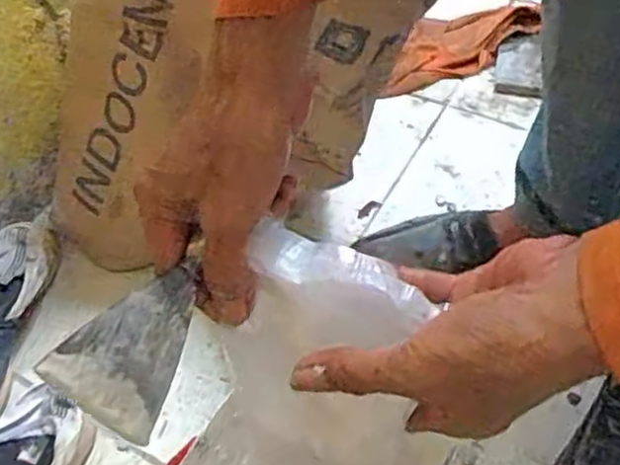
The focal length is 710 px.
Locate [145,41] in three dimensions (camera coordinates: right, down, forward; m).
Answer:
(-0.149, -0.173, 0.627)

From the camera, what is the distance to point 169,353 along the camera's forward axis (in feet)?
1.275

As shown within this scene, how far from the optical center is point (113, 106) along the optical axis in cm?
68.0

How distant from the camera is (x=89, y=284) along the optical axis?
2.468 ft

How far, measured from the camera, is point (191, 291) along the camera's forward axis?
39.4 cm

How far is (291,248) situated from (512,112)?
67.7 centimetres

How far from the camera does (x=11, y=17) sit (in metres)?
0.679

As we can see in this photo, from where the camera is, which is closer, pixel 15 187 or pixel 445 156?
pixel 15 187

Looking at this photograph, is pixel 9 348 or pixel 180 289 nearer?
pixel 180 289

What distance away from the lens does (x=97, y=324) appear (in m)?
0.373

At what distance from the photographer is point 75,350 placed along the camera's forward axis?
0.366 m

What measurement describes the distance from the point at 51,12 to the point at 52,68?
6.2 centimetres

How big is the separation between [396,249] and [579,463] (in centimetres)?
25.7

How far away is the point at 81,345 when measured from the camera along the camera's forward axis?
368mm

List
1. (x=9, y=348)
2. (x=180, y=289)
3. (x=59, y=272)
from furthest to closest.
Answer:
(x=59, y=272) > (x=9, y=348) > (x=180, y=289)

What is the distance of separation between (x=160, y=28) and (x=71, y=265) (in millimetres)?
284

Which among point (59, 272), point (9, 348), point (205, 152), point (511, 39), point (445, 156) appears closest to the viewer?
point (205, 152)

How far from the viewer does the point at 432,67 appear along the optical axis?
1030 millimetres

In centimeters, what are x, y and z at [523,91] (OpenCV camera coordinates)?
(29.0, -19.3, 98.0)

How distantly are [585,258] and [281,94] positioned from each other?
0.158 meters

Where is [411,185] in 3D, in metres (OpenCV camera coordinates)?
(0.124, -0.059, 0.882)

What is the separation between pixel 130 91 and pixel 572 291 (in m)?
0.490

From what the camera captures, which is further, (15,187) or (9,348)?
(15,187)
